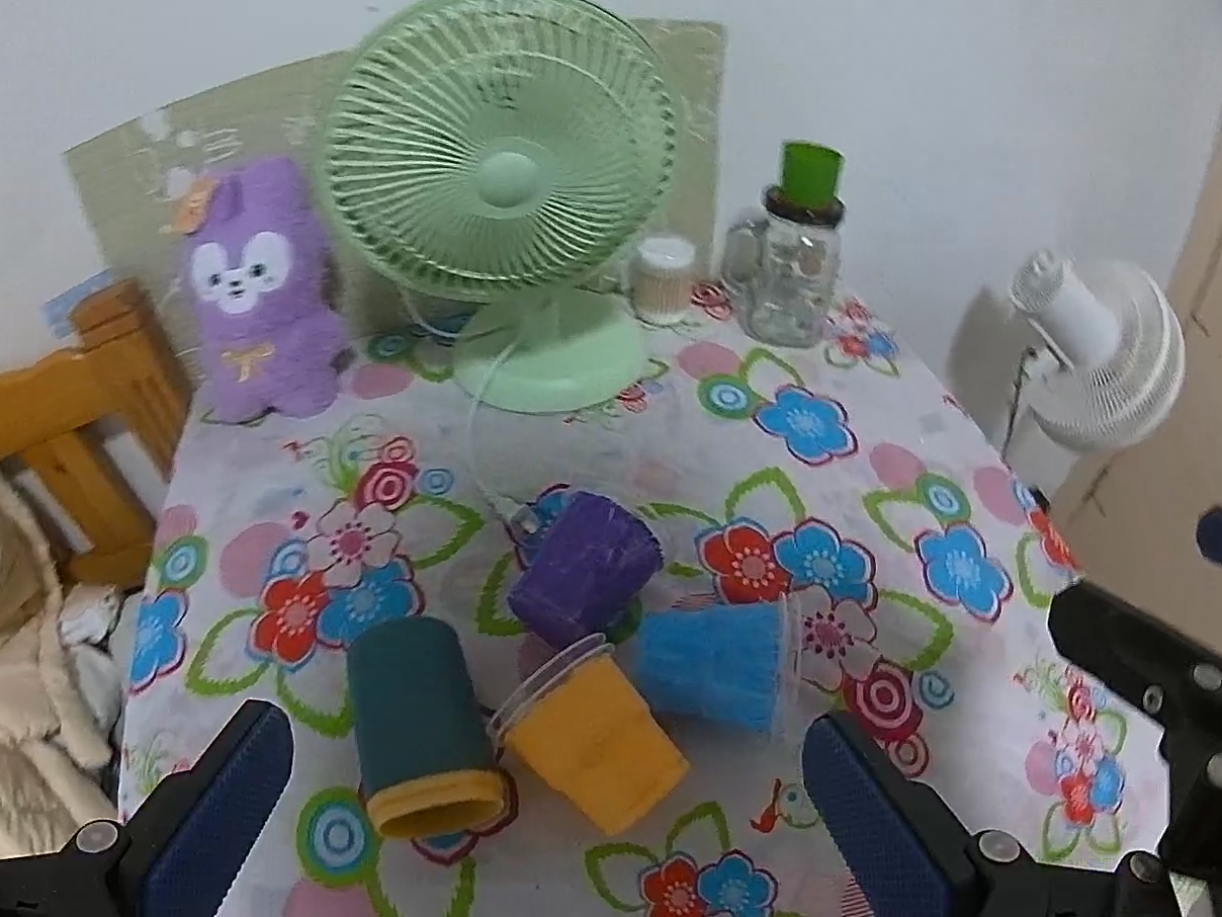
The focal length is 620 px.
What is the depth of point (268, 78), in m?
0.376
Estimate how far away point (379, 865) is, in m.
0.286
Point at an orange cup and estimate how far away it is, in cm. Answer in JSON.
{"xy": [600, 744], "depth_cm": 26.7}
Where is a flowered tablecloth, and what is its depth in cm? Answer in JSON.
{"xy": [924, 450], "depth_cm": 44.6}
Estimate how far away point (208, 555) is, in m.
0.426
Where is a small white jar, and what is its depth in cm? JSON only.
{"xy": [666, 278], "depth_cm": 52.8}
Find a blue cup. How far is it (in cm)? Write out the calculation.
Pixel: (716, 658)
Opposite edges: (704, 607), (704, 720)
Apparent size = 720 − 607 = 113 px
Physical size ≈ 5.7 cm
Distance = focal length × physical size / apparent size = 620 × 5.7 / 113 = 31.3 cm
